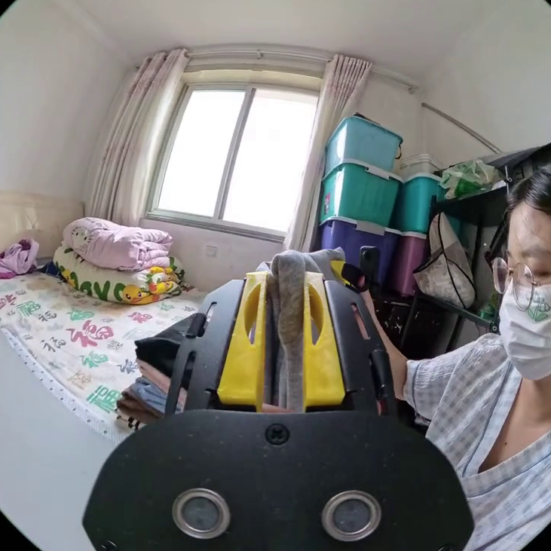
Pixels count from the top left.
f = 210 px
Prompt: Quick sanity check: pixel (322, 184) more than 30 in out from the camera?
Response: Yes

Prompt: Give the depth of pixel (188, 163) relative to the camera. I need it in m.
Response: 1.752 m

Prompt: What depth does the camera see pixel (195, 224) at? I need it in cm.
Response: 166.3 cm

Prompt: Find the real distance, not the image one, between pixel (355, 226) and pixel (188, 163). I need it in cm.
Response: 167.0 cm

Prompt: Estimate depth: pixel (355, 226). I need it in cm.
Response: 98.5 cm

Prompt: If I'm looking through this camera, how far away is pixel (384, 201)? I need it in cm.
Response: 99.6 cm

